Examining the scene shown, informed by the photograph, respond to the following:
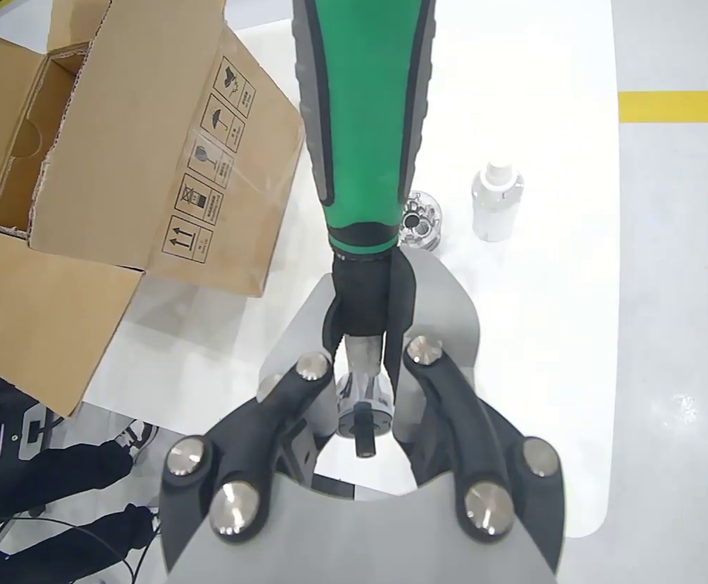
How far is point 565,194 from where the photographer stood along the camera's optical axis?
316 mm

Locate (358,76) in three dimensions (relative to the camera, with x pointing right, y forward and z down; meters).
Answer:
(0.001, 0.060, -0.040)

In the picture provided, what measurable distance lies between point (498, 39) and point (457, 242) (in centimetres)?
25.3

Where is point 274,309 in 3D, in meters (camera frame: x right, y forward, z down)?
(-0.097, 0.426, 0.024)

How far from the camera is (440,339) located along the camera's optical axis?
91 mm

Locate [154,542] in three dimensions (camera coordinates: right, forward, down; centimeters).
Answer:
(-62.0, 113.8, 78.0)

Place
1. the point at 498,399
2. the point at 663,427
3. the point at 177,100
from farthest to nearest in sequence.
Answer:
the point at 663,427 > the point at 498,399 > the point at 177,100

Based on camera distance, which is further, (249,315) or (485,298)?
(249,315)

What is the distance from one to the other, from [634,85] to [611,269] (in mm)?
994

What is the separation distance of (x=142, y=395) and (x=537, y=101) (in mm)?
606

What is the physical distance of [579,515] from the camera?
0.29 metres

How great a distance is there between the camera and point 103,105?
19.5cm

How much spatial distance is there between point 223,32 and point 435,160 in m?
0.24

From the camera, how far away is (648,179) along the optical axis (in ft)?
2.72

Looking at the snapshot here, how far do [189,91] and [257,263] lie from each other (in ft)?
0.64

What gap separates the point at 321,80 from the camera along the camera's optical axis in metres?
0.06

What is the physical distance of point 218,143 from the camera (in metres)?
0.31

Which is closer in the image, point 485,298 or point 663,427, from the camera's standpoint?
point 485,298

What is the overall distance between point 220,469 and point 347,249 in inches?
2.31

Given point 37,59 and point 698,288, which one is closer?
point 37,59

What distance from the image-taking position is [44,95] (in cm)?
41.3

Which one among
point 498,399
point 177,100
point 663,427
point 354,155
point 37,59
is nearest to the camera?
point 354,155

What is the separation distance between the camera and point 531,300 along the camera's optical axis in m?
0.32
